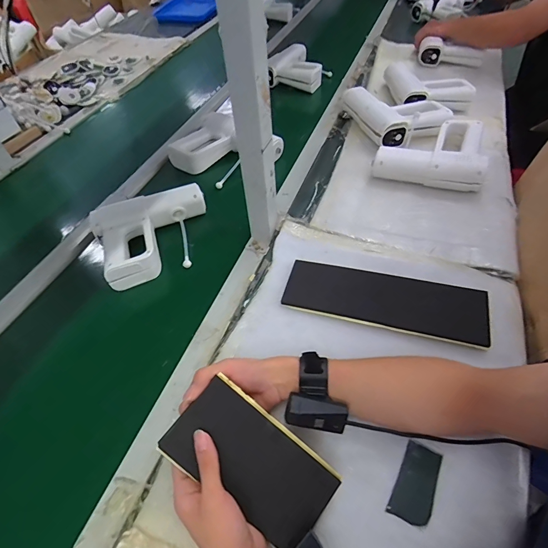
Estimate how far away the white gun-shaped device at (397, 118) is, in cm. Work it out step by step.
Opposite edges: (343, 95), (453, 117)
Physical span: about 27.2 cm
Apparent span = sqrt((453 - 343)^2 + (117 - 95)^2) = 112 px
Focal length: about 350 px
Depth = focal length * physical span / apparent span = 350 * 27.2 / 112 = 85.0 cm
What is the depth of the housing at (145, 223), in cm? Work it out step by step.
Opposite edges: (94, 235), (206, 204)
Physical span: about 21.5 cm
Apparent span = sqrt((206 - 94)^2 + (235 - 204)^2) = 116 px
Depth = focal length * physical span / apparent span = 350 * 21.5 / 116 = 64.9 cm
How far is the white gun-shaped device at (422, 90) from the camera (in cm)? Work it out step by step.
Opposite edges: (385, 83), (471, 83)
Physical span: about 22.8 cm
Apparent span = 471 - 385 = 86 px
Depth = focal length * physical span / apparent span = 350 * 22.8 / 86 = 92.8 cm
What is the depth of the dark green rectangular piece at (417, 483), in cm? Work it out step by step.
Opposite edges: (429, 449), (404, 521)
Physical span: about 8.8 cm
Apparent span = sqrt((429 - 404)^2 + (521 - 449)^2) = 76 px
Depth = focal length * physical span / apparent span = 350 * 8.8 / 76 = 40.5 cm
